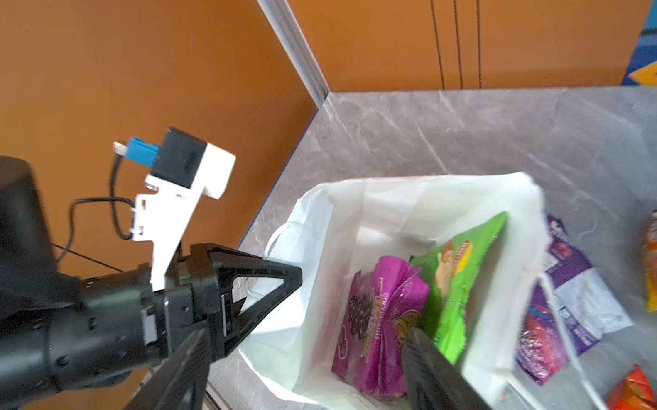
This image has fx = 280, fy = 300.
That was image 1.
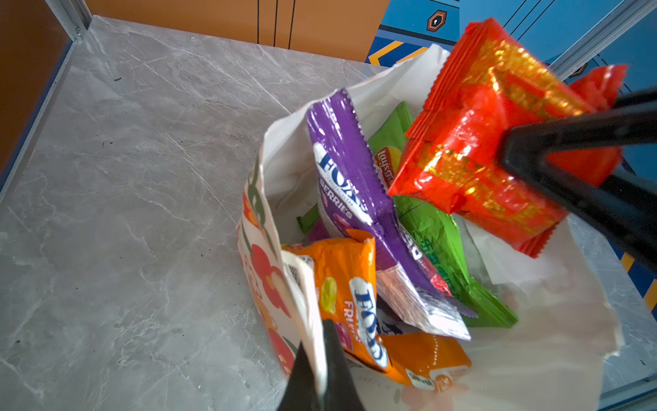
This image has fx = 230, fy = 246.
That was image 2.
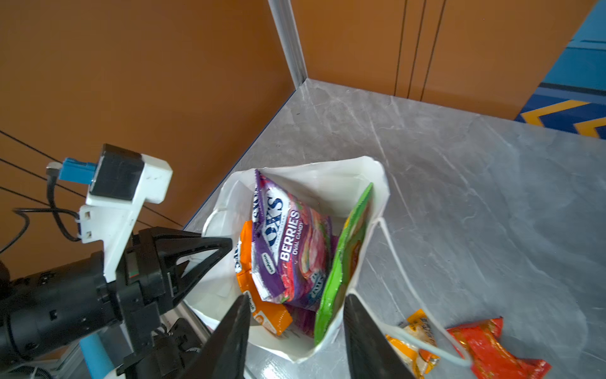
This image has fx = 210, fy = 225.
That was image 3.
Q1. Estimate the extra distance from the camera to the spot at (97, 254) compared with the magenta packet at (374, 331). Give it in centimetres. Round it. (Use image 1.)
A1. 17

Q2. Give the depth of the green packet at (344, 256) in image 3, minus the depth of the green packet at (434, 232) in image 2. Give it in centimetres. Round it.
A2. 6

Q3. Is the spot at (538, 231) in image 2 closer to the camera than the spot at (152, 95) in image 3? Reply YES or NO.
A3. YES

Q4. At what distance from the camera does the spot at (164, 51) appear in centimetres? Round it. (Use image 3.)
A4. 45

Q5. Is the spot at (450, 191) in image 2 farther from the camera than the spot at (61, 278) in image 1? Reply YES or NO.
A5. NO

